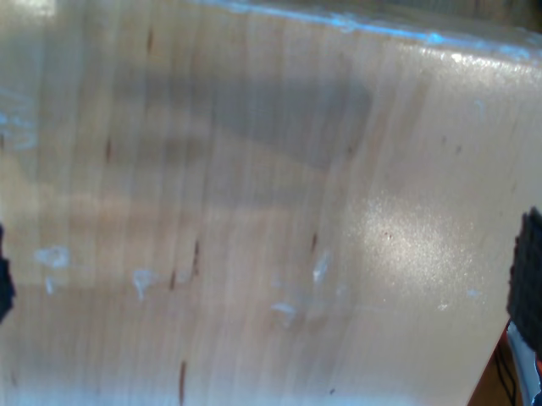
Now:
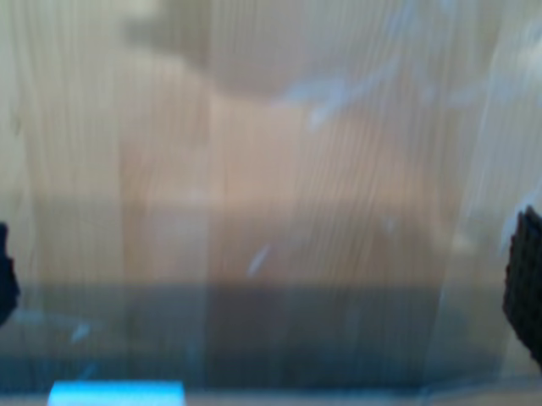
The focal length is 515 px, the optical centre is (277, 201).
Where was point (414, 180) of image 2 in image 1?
out of view
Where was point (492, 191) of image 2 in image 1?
out of view
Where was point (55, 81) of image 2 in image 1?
out of view
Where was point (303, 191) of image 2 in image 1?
out of view
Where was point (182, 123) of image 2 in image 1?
out of view
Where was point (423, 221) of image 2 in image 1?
out of view
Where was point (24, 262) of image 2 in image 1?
out of view
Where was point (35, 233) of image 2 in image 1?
out of view
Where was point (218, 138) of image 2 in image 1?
out of view
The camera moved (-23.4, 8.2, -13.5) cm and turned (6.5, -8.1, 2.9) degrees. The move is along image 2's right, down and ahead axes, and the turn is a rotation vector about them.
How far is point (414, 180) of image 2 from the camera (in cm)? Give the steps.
Match in image 1: out of view, so can't triangulate
Depth by eye ≈ 27.3 cm
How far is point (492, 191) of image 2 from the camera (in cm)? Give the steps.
Match in image 1: out of view, so can't triangulate
Depth by eye ≈ 27.8 cm
